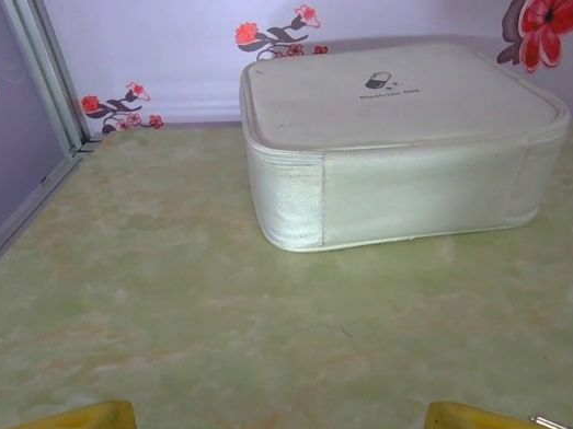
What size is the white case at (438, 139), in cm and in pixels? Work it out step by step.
Physical size ~ 24.4 cm
Edges: (248, 159), (567, 127)
Size in pixels = sqrt((567 - 248)**2 + (159 - 127)**2) = 321 px
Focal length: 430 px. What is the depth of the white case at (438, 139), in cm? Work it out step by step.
Depth = focal length * physical size / size in pixels = 430 * 24.4 / 321 = 32.7 cm
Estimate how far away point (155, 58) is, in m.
0.555
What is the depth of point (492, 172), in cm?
32.8
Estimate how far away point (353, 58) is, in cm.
44.9
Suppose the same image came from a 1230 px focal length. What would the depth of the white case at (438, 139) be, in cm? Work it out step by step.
Depth = focal length * physical size / size in pixels = 1230 * 24.4 / 321 = 93.5 cm
